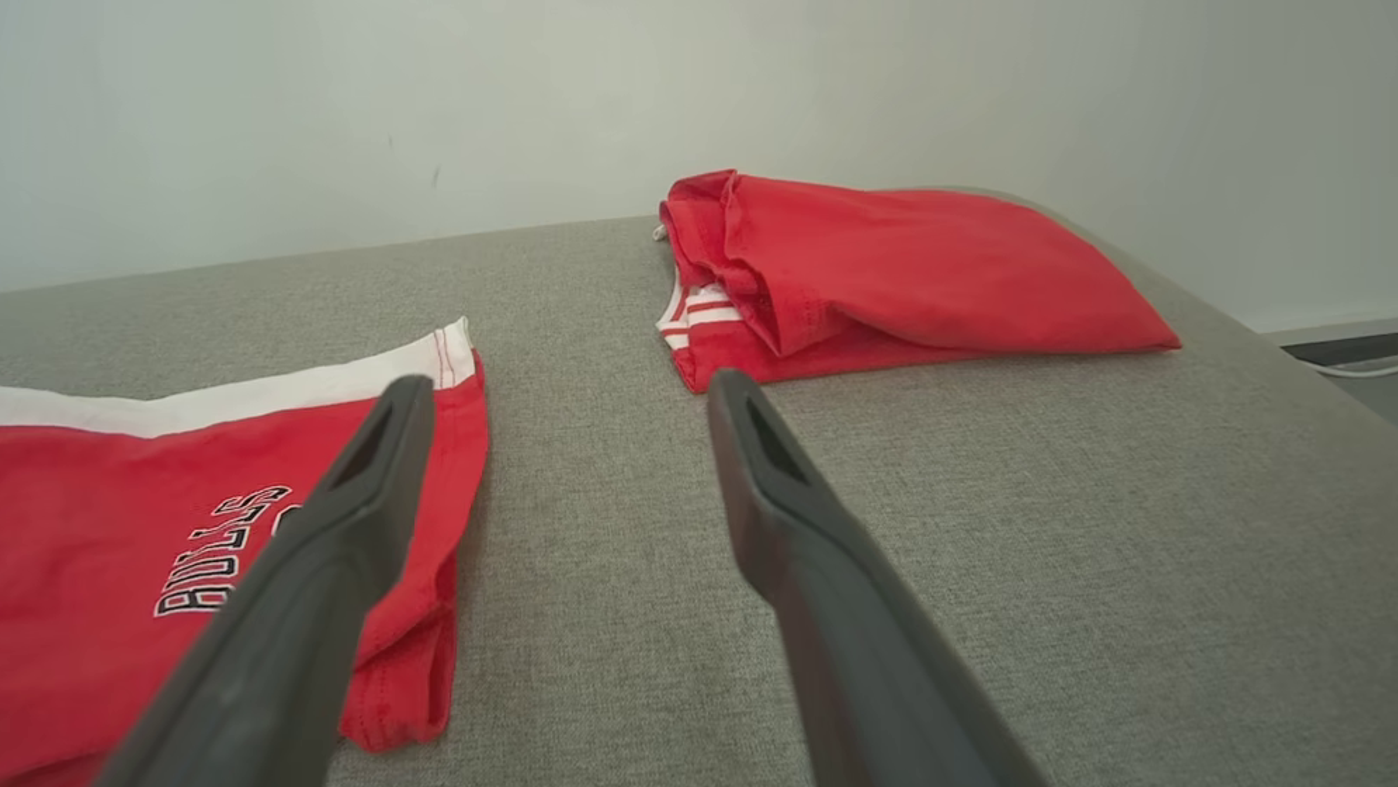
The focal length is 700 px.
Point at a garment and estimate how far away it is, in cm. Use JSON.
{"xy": [840, 278], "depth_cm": 27.4}
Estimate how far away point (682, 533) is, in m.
0.225
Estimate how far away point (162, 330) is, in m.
0.362
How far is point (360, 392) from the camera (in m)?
0.271
